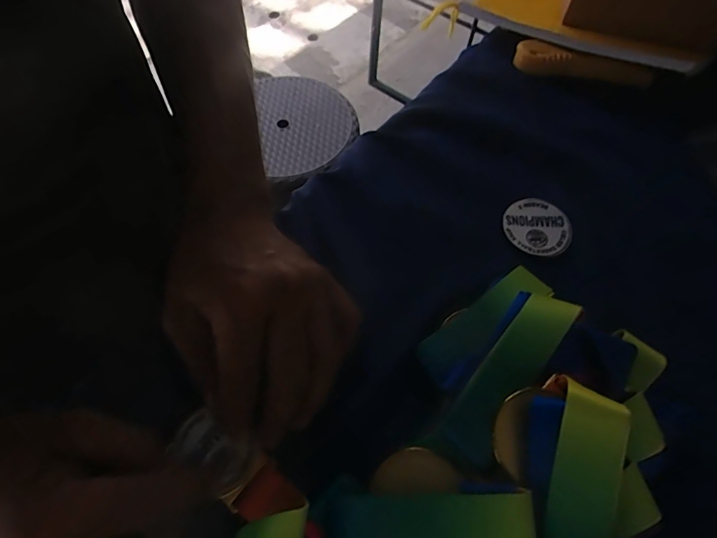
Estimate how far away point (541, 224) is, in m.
0.308
